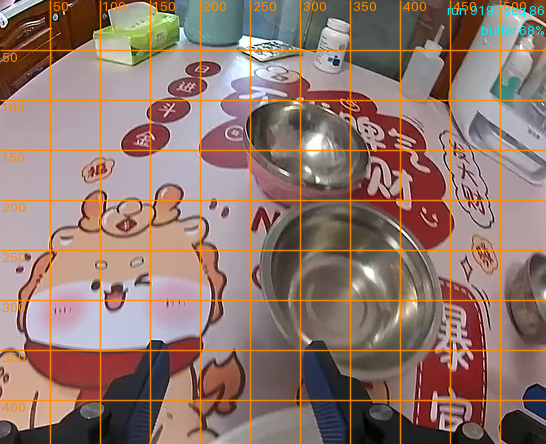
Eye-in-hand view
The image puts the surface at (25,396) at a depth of 0.164 m.
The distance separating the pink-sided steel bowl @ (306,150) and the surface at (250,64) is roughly 0.286 m.
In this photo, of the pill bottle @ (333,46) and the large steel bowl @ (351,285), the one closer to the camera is the large steel bowl.
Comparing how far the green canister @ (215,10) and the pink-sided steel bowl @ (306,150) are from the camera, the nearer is the pink-sided steel bowl.
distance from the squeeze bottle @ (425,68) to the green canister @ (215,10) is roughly 0.389 m
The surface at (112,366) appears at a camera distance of 0.199 m.
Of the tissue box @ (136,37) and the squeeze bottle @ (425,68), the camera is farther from the squeeze bottle.
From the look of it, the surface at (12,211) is 0.259 m from the camera.
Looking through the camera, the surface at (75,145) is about 0.330 m away.
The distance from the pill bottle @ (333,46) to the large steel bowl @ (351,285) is 0.431 m.
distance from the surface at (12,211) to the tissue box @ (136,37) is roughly 0.343 m
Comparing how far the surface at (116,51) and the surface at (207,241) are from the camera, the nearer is the surface at (207,241).
